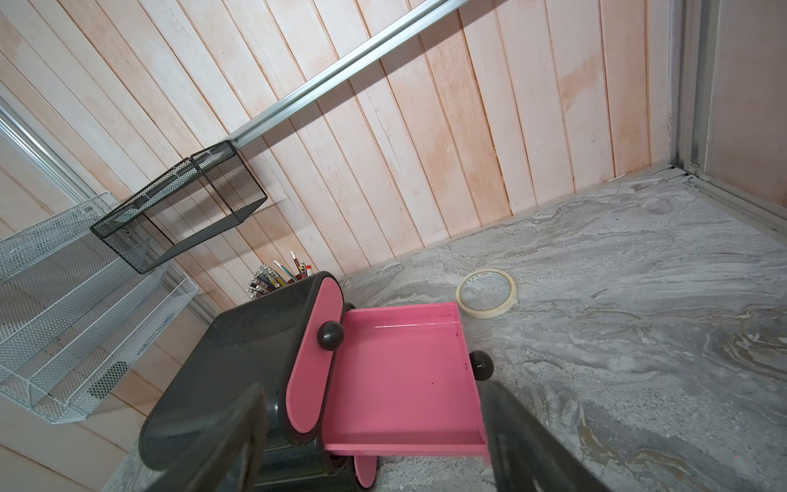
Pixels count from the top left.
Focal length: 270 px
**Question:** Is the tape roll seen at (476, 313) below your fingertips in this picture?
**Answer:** no

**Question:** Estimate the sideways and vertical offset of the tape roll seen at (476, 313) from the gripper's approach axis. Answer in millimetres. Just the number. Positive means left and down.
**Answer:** (-151, 193)

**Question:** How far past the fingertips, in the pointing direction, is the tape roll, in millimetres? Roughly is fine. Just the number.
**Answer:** 273

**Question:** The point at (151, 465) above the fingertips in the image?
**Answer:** no

